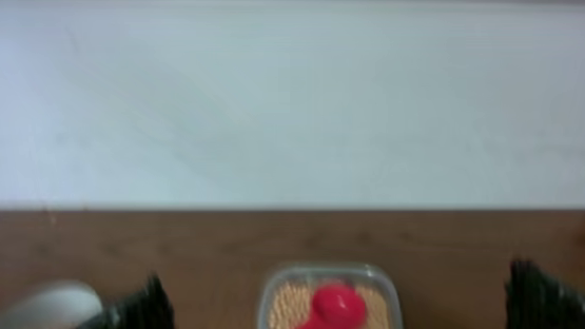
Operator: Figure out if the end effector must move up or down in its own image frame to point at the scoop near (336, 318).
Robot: down
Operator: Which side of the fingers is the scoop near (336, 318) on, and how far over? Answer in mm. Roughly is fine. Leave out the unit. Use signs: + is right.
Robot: 9
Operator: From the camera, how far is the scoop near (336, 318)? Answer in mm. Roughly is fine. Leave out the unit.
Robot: 385
